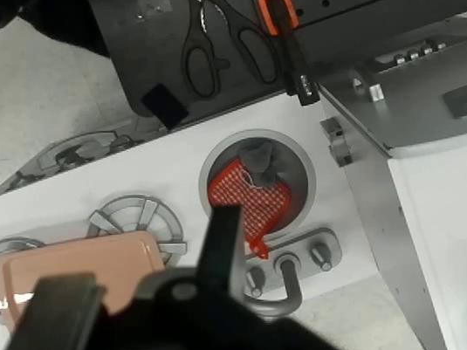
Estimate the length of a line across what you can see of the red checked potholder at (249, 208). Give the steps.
Physical span ≈ 11.3 cm
Edge pixels: (208, 187), (277, 222)
Span in pixels = √((277 - 208)² + (222 - 187)²) = 77 px
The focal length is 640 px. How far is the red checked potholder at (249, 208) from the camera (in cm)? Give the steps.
Depth = focal length · physical span / span in pixels = 640 · 11.3 / 77 = 93.9 cm
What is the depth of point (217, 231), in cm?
13.9
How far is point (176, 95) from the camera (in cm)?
61.2
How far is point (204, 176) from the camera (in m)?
0.90
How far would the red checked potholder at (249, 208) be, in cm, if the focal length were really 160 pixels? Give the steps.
Depth = focal length · physical span / span in pixels = 160 · 11.3 / 77 = 23.5 cm
